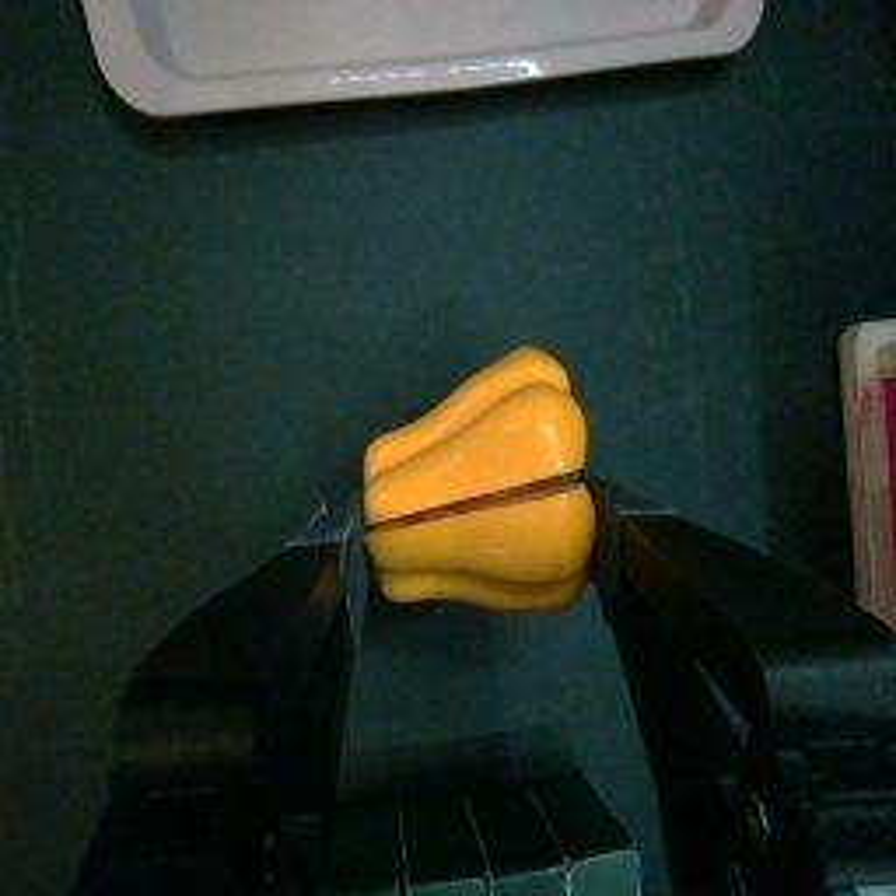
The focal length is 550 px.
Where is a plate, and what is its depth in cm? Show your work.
Position in the image: (162, 57)
Edge pixels: (99, 57), (694, 57)
Size in pixels = 694 - 99 = 595 px
Physical size ≈ 18.6 cm
Distance = focal length × physical size / size in pixels = 550 × 18.6 / 595 = 17.2 cm
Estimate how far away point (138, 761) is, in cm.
7.0
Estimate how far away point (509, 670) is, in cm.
17.4
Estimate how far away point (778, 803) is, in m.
0.07
